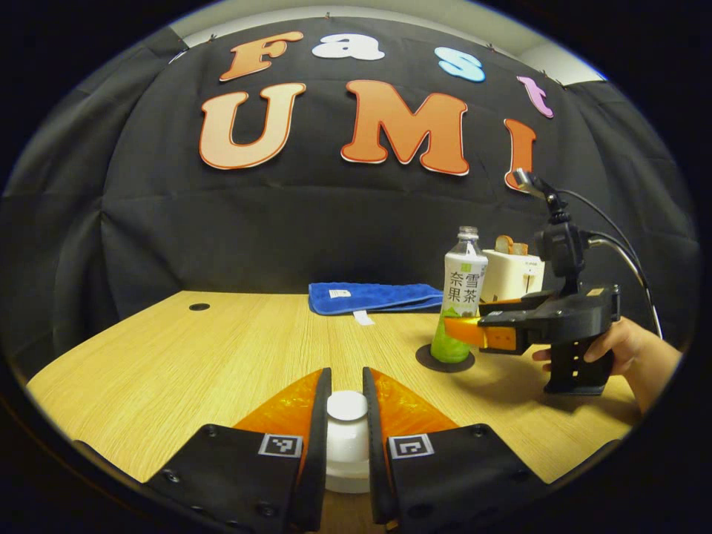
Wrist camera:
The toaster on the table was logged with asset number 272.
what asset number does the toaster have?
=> 272
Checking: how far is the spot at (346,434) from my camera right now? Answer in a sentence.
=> Seen from the camera, the spot at (346,434) lies at a depth of 0.085 m.
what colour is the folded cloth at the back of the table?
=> Blue
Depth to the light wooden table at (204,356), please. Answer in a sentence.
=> The light wooden table at (204,356) appears at a camera distance of 0.289 m.
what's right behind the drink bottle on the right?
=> A white toaster with bread in it is behind the bottle.
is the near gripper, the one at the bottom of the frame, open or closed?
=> It's closed around a white object.
